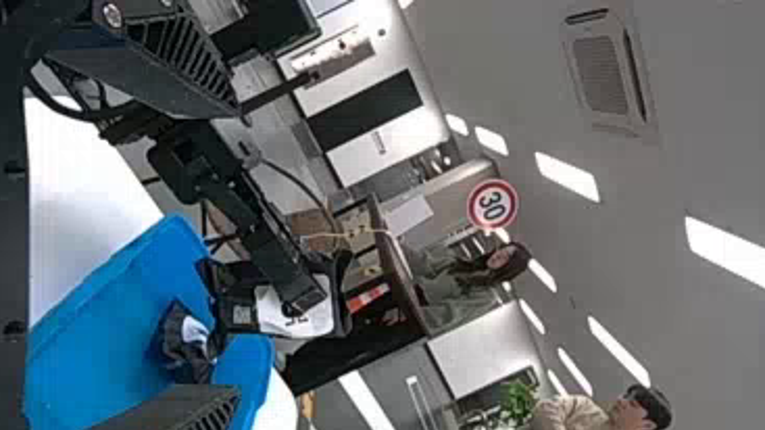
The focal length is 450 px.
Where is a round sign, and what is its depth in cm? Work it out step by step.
Location: (492, 203)
Edges: (467, 204), (517, 204)
Size in the image = 517 - 467 = 50 px
True size: about 43.5 cm
Distance = focal length * true size / size in the image = 450 * 43.5 / 50 = 391.5 cm
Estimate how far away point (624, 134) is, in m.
3.120
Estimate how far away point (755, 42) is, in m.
1.929
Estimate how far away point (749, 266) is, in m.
2.543
